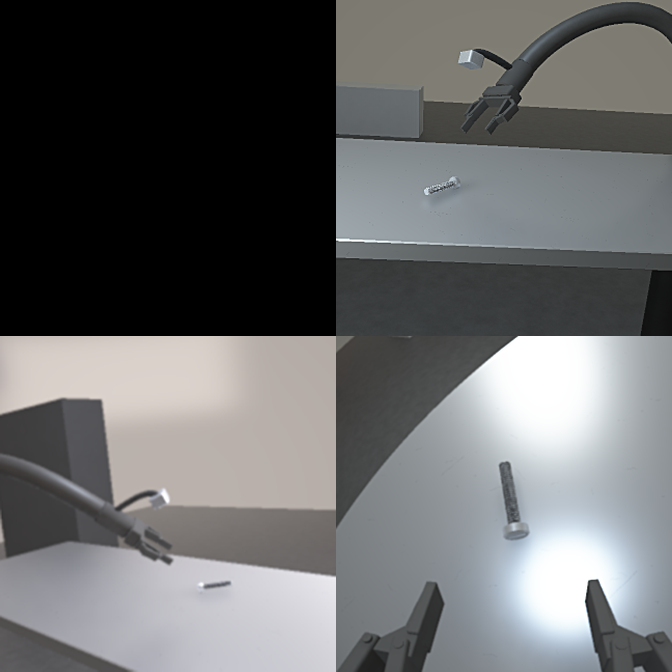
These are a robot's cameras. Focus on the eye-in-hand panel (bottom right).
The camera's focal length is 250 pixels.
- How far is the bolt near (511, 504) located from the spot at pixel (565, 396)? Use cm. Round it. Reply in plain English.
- Going straight from the bolt near (511, 504) to the spot at pixel (565, 396) covers 15 centimeters.
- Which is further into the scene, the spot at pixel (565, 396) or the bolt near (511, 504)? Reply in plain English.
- Given the spot at pixel (565, 396) and the bolt near (511, 504), the farther one from the lens is the spot at pixel (565, 396).
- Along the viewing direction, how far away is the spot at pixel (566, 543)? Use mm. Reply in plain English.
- The distance from the camera to the spot at pixel (566, 543) is 209 millimeters.
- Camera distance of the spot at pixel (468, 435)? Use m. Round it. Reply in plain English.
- Relative to the camera, the spot at pixel (468, 435) sits at a depth of 0.29 meters.
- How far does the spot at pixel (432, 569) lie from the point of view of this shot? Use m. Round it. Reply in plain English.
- The distance between the lens and the spot at pixel (432, 569) is 0.24 meters.
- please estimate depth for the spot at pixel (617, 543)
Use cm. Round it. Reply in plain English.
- Seen from the camera, the spot at pixel (617, 543) lies at a depth of 20 centimeters.
